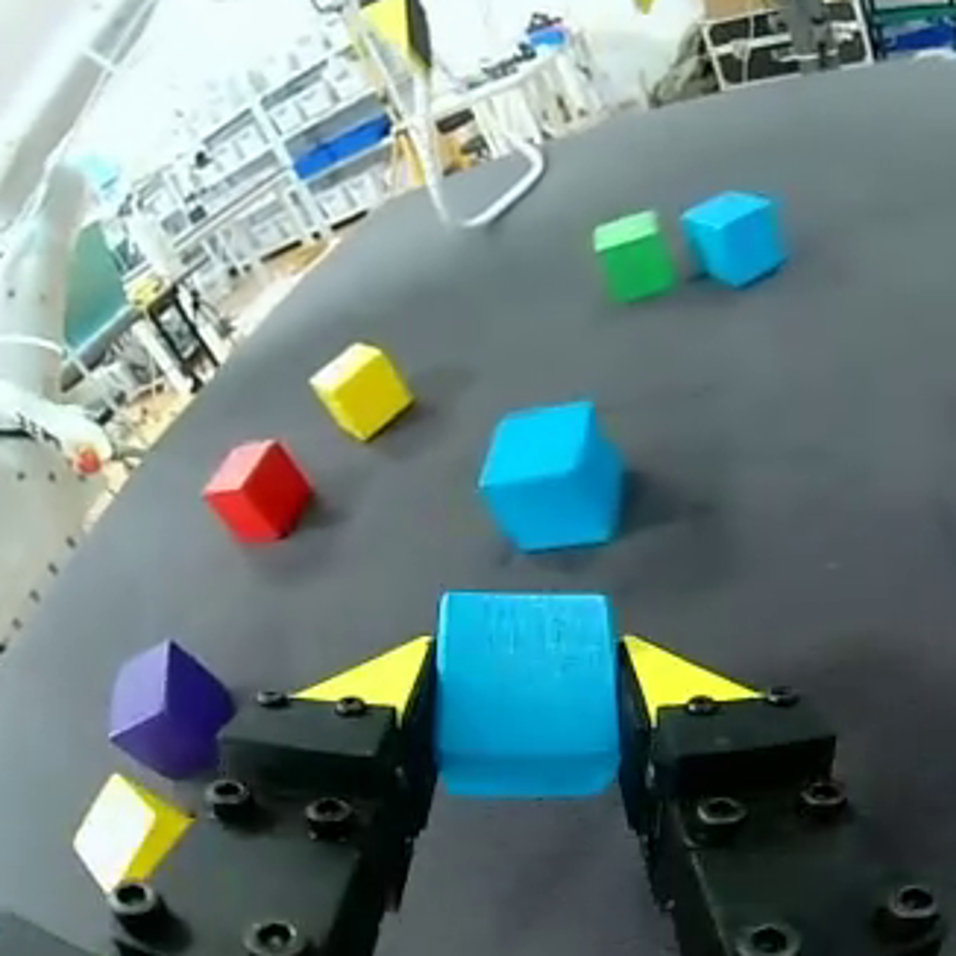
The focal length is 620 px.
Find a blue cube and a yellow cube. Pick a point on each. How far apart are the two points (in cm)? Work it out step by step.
Blue cube: at (552, 470), depth ≈ 16.3 cm
Yellow cube: at (359, 385), depth ≈ 26.5 cm
Offset in the image plane ≈ 8.9 cm
Depth offset = 26.5 − 16.3 = 10.2 cm
Straight-line distance = √(offset in the image plane² + depth offset²) = √(8.9² + 10.2²) = 13.5 cm
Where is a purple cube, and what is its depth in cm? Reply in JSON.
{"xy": [168, 708], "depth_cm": 14.1}
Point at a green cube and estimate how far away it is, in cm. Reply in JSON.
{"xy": [631, 244], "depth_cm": 26.5}
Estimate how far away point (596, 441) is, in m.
0.18
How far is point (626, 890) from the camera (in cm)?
9.8
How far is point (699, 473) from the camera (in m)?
0.18
